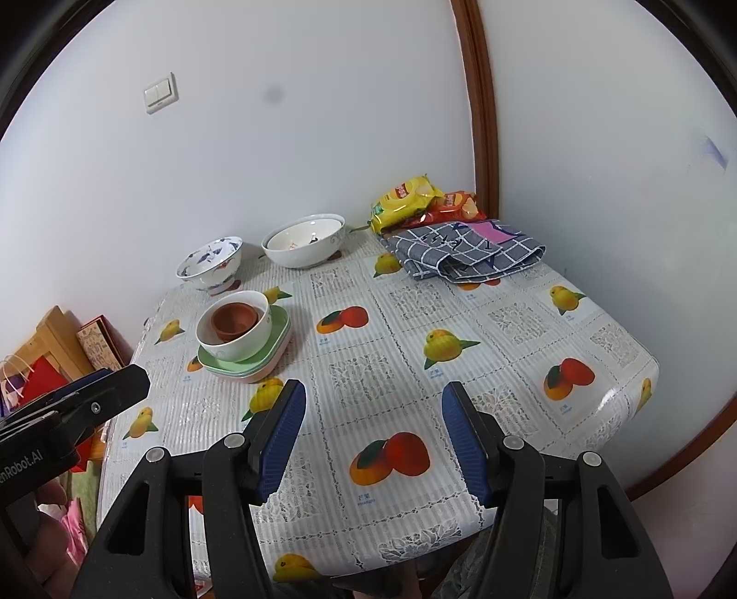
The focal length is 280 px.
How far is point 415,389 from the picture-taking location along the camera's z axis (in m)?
0.330

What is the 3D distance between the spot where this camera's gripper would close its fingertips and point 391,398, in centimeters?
20.6

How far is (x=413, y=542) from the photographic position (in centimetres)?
19.7

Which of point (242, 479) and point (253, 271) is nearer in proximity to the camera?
point (242, 479)

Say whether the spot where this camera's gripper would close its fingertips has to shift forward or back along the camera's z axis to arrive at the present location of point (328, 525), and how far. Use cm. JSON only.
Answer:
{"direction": "forward", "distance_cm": 8.7}

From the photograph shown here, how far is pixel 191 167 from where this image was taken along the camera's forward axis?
519 mm

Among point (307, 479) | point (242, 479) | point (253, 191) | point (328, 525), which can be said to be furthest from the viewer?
point (253, 191)

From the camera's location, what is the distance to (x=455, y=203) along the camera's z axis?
0.617m

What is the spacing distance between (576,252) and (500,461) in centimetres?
65.4

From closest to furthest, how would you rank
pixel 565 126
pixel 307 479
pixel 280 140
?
pixel 307 479, pixel 565 126, pixel 280 140

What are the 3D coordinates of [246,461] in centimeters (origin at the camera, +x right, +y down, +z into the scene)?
(-3.8, 4.3, 7.0)

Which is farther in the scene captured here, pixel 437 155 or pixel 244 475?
pixel 437 155

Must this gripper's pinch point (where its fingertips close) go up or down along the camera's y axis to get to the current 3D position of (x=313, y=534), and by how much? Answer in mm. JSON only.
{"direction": "down", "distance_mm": 175}

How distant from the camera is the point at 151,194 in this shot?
51.0cm

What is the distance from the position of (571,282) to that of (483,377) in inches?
17.60

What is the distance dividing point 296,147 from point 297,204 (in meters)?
0.150

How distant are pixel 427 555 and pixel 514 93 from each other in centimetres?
88.5

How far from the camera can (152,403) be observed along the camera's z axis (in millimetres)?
350

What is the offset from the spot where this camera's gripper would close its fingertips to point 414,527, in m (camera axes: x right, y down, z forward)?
(0.036, 0.161, 0.077)

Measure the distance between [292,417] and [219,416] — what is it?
306mm

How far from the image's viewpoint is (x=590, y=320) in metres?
0.360

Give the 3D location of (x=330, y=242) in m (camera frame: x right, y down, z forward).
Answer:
(-0.090, -0.145, 0.556)

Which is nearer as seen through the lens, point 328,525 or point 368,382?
point 328,525

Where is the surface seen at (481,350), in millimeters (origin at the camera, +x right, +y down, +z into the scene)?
(142, 49, 359)

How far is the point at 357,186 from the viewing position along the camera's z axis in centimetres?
68.3

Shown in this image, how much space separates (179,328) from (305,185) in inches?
17.68

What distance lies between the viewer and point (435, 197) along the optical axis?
1.931 feet
